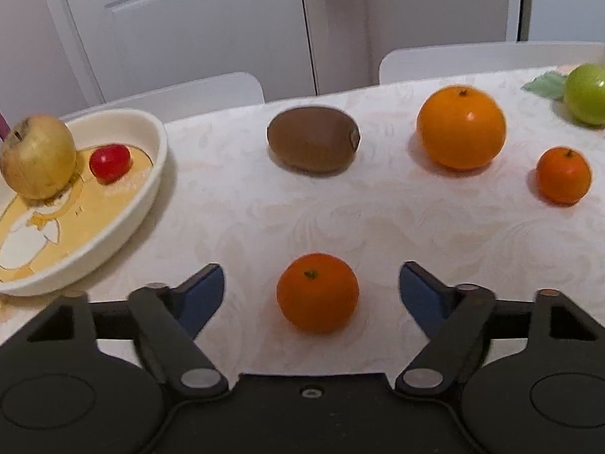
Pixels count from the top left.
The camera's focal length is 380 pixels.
Sweeping a vertical line from the image's left edge toward its right, would it reach the tomato at <111, 161> before the orange at <318, 289>?
yes
To line the apple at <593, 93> up vertically with the tomato at <111, 161> in the picture, must the apple slide to the right?
no
If you index the photo as a matrix with rows counted from the top, does the apple sit in an earlier row than the orange at <318, 289>?
yes
If you removed whichever of the orange at <318, 289> or the apple is further right in the image, which would remain?
the orange
Cropping away the lower part of the picture bit by bit, which of the tomato at <111, 161> or the orange at <318, 289> is the last to remain?
the tomato
